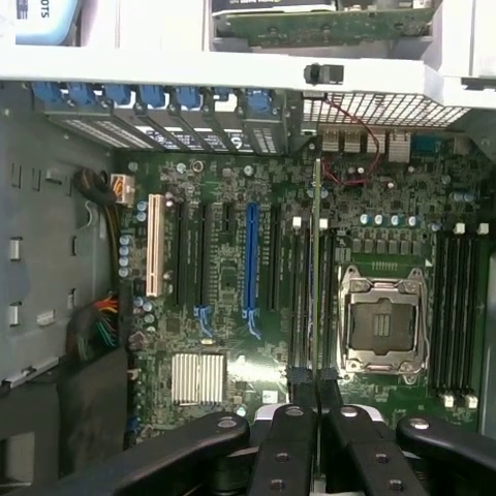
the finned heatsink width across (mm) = 47
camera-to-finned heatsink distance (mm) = 349
